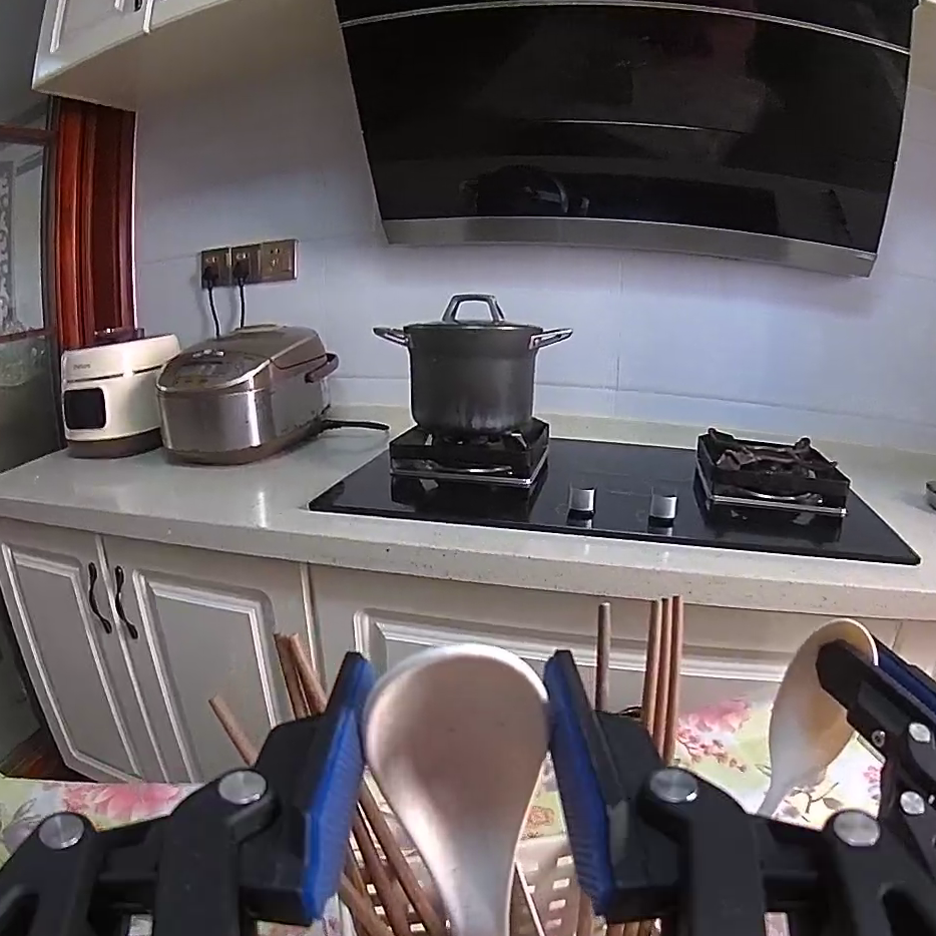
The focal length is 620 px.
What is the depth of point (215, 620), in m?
0.844
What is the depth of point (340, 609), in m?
0.776
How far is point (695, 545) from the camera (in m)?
0.680
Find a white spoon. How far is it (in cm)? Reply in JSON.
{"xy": [810, 730], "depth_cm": 18.0}
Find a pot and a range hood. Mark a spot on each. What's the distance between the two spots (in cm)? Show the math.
Pot: at (470, 368), depth ≈ 84.5 cm
Range hood: at (620, 69), depth ≈ 73.4 cm
Offset in the image plane ≈ 52.4 cm
Depth offset = 84.5 − 73.4 = 11.1 cm
Distance = √(offset in the image plane² + depth offset²) = √(52.4² + 11.1²) = 53.6 cm
